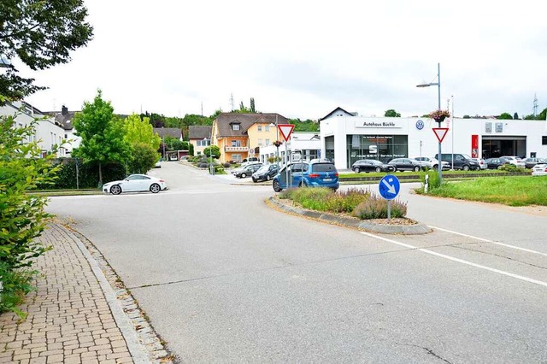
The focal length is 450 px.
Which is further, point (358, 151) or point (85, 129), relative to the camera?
point (358, 151)

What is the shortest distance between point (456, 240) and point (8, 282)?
826 cm

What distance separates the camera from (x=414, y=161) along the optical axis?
48562 millimetres

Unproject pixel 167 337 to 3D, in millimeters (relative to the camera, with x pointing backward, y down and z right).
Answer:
(-4605, 1577, -1073)

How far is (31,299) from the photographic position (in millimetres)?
5629

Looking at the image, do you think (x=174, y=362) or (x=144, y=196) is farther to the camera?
(x=144, y=196)

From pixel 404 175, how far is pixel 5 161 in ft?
121

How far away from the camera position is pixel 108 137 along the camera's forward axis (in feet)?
116

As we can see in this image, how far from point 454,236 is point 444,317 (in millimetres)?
5776

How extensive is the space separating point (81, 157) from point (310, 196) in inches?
1037

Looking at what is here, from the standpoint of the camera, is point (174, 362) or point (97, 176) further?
point (97, 176)

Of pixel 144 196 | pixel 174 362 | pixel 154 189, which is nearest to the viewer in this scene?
pixel 174 362

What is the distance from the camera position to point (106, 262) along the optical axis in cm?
825

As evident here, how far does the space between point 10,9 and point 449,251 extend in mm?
11555

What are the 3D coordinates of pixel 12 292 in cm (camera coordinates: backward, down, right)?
(-505, 123, -291)

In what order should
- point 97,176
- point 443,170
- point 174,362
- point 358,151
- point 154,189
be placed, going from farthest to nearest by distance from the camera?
point 358,151, point 443,170, point 97,176, point 154,189, point 174,362

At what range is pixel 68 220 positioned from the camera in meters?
14.7

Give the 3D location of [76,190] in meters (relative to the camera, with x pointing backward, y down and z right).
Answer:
(-35.72, 0.64, -15.53)

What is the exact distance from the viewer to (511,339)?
425cm

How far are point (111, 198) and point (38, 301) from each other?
68.1ft

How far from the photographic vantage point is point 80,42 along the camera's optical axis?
13.8 metres

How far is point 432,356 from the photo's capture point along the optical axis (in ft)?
12.9

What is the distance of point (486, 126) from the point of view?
60.4m
